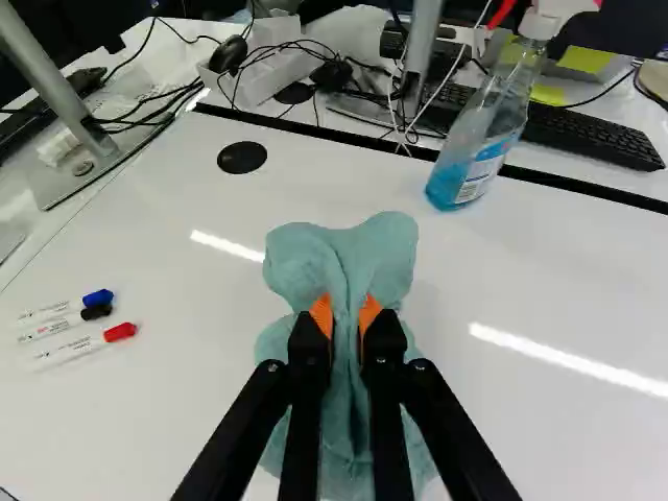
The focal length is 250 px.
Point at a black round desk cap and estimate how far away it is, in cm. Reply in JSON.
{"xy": [244, 157], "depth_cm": 45.4}
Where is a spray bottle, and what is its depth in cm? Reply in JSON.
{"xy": [487, 127], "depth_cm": 28.7}
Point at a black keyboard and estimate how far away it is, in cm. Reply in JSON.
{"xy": [555, 127], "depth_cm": 44.9}
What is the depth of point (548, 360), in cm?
28.3
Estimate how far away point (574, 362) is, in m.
0.28
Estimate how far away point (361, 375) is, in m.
0.13
